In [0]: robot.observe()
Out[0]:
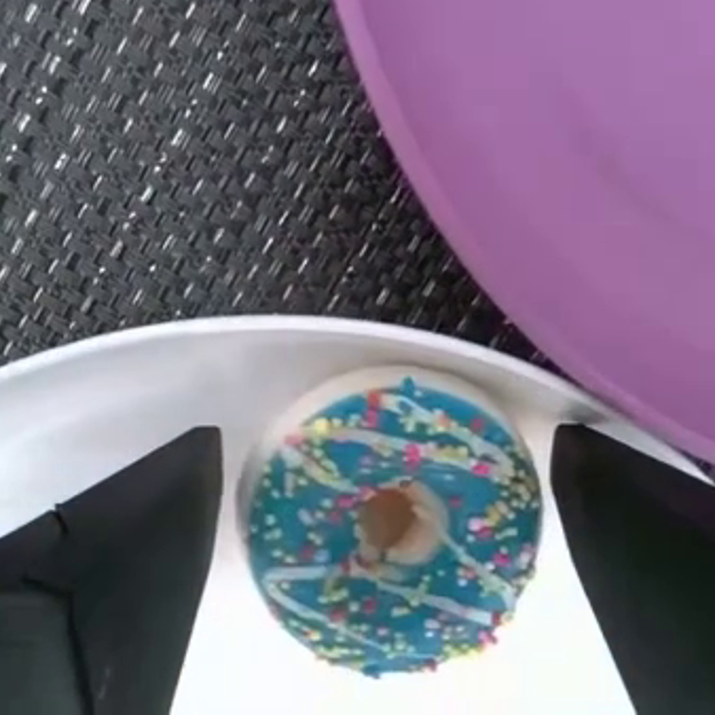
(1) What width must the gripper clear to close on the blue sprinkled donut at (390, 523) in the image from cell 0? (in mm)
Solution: 43mm
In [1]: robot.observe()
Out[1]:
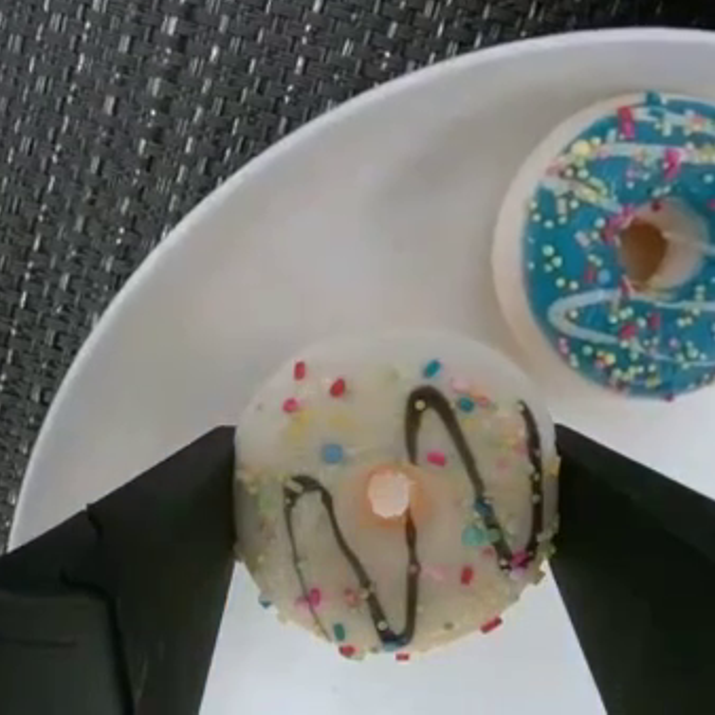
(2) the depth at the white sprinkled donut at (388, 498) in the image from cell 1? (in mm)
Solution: 89mm
